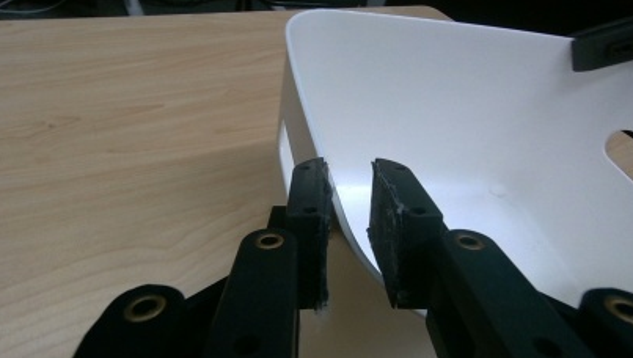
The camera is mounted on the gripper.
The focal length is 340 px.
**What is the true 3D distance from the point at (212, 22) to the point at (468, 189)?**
Just about 39.8 cm.

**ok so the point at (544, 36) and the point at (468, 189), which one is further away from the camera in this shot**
The point at (468, 189) lies farther out.

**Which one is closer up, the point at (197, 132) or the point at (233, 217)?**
The closer one is the point at (233, 217).

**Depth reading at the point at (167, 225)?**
25.1 cm or so.

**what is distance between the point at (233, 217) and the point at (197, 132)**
It comes to 10.3 cm.

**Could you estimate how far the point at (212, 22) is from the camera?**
Estimated at 47.3 cm.

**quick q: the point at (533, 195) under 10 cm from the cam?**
Nope.

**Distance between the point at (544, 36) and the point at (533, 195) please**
Looks like 13.7 cm.

